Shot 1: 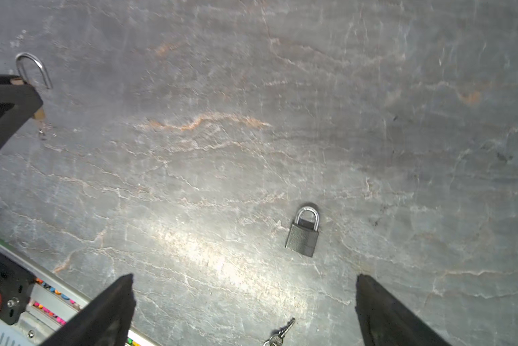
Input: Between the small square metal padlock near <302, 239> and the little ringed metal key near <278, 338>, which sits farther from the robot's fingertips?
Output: the little ringed metal key
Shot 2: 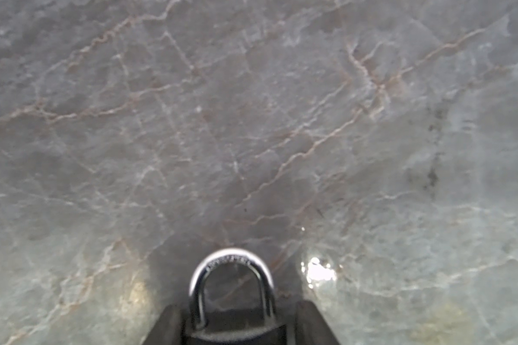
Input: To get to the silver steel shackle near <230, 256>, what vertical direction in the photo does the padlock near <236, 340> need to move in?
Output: up
